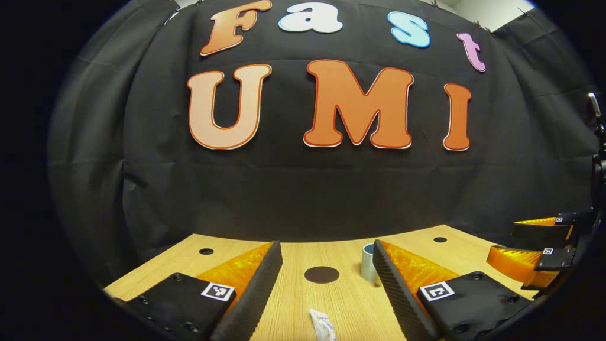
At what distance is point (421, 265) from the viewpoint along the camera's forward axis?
81 millimetres

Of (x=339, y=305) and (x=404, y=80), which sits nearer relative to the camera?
(x=339, y=305)

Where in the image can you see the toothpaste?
[327,336]

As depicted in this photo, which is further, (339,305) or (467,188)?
(467,188)

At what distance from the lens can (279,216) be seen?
54.6 centimetres

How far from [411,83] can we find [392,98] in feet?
0.339

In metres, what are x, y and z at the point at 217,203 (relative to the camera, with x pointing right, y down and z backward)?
(-0.272, 0.117, -0.550)

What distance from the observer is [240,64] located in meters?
0.469

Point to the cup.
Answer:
(368,262)

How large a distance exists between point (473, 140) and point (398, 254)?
692 mm

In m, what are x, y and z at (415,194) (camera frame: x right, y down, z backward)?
(0.366, 0.096, -0.539)

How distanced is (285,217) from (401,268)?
1.592 feet

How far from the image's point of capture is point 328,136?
501mm

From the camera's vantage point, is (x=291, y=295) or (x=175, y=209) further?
(x=175, y=209)

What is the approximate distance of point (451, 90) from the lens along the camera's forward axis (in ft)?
1.500

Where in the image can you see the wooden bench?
(291, 322)

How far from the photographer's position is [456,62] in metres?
0.415

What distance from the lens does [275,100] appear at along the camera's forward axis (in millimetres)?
489

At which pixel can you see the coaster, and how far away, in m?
[321,275], 0.376 m

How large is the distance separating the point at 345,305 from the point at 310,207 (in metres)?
0.328

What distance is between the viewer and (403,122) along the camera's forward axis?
1.612 ft
